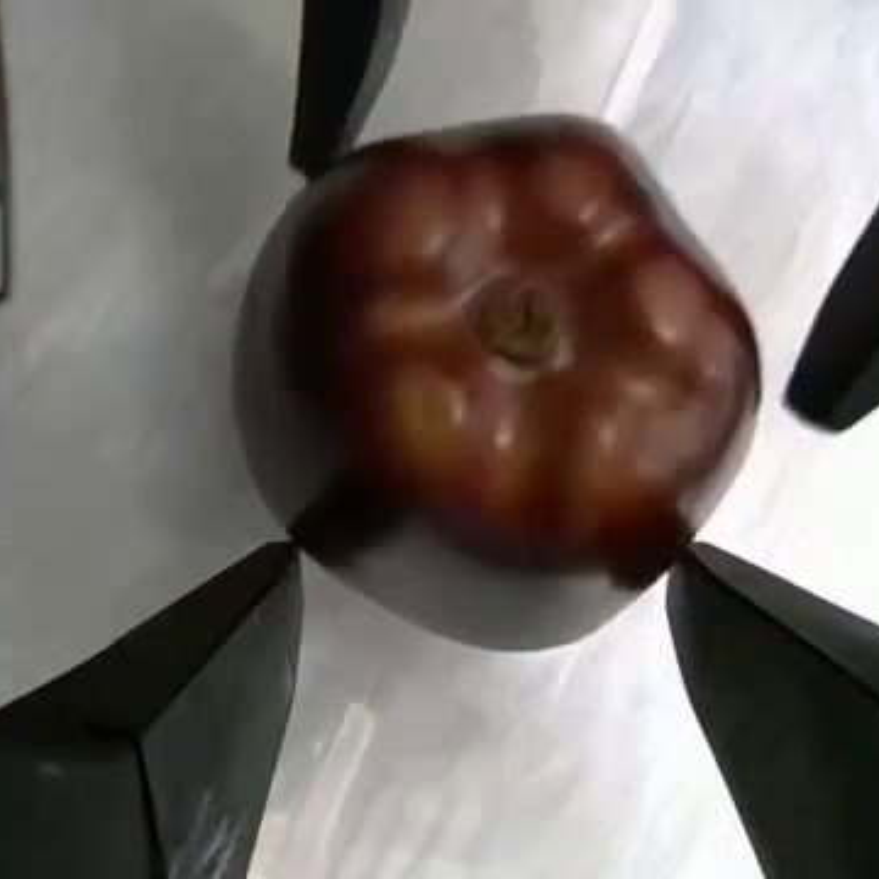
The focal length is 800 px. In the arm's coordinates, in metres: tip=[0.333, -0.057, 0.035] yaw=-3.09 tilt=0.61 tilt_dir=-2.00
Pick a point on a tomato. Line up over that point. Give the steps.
Tomato: pixel (513, 343)
Spot straight below the gripper: (490, 577)
Offset right in the picture ≈ -0.012 m (measured parallel to the ground, though from here the point appears right of the landing spot)
Offset up in the picture ≈ 0.023 m
Picture right, in the arm's axes = (cos(yaw), sin(yaw)) = (cos(-3.09), sin(-3.09)) = (-0.999, -0.052)
Picture up, in the arm's axes = (-sin(yaw), cos(yaw)) = (0.052, -0.999)
Move = offset right * picture right + offset up * picture up = -0.012 * (-0.999, -0.052) + 0.023 * (0.052, -0.999) = (0.013, -0.022) m
Target = tip + move = (0.333, -0.057) + (0.013, -0.022) = (0.346, -0.079) m
Distance to move = sqrt(0.013^2 + (-0.022)^2) = 0.026 m
Lined up already (within 0.02 m)? 0.026 >= 0.02, so no
